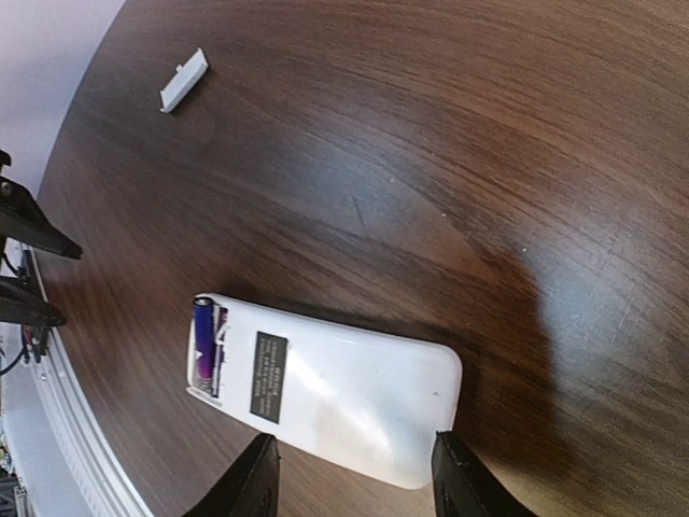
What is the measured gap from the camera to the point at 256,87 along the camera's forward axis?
196 millimetres

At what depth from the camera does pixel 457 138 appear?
136 millimetres

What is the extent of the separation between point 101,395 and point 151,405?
89 millimetres

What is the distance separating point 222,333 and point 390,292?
0.08 metres

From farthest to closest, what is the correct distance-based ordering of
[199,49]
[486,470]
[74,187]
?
1. [74,187]
2. [199,49]
3. [486,470]

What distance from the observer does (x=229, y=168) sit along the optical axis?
19.6cm

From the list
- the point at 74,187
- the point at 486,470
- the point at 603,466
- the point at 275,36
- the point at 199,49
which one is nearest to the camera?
the point at 486,470

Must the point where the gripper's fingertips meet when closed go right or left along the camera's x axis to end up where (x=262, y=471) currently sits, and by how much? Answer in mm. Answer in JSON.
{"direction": "left", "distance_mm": 22}

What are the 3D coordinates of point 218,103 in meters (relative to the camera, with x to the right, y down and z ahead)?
(-0.085, -0.098, 0.212)

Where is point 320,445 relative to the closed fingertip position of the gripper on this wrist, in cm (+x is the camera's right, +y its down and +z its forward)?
(-1.3, 1.8, 3.5)

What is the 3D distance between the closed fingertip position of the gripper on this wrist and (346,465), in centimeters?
3.8

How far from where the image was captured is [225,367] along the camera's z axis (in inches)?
6.09

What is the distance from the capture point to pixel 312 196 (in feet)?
0.54

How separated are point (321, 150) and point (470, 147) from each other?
0.07 m

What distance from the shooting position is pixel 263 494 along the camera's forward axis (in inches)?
2.95

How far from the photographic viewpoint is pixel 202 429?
18.3 centimetres

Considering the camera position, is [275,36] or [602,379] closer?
[602,379]

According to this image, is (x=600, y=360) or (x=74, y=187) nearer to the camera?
(x=600, y=360)

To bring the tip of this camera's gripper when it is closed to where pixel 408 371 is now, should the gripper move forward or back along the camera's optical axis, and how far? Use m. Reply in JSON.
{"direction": "forward", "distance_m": 0.024}

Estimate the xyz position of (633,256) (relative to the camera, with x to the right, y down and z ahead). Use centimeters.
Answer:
(9.8, 0.0, 10.0)

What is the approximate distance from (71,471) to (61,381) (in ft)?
0.35

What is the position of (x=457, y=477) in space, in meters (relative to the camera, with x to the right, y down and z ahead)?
(0.024, 0.050, 0.070)

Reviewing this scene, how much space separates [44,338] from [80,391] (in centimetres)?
12.7

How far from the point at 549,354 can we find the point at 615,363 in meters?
0.03

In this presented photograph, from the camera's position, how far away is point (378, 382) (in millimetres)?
120

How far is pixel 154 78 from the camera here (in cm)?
26.9

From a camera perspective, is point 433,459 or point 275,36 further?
point 275,36
